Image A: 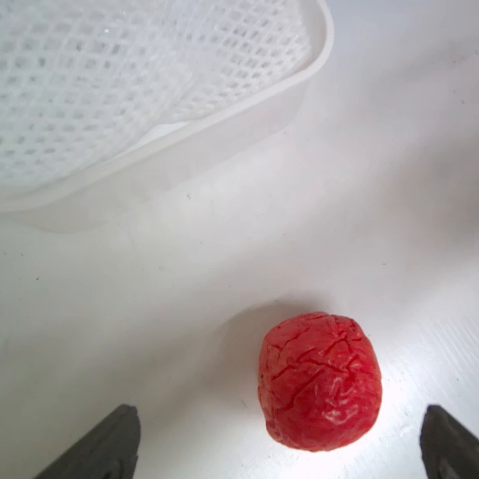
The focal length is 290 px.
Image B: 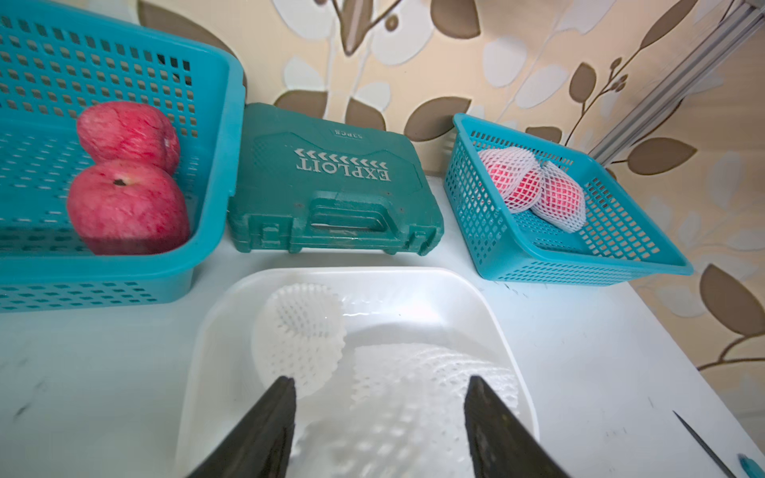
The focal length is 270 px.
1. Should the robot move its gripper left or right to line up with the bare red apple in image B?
left
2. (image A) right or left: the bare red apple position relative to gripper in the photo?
right
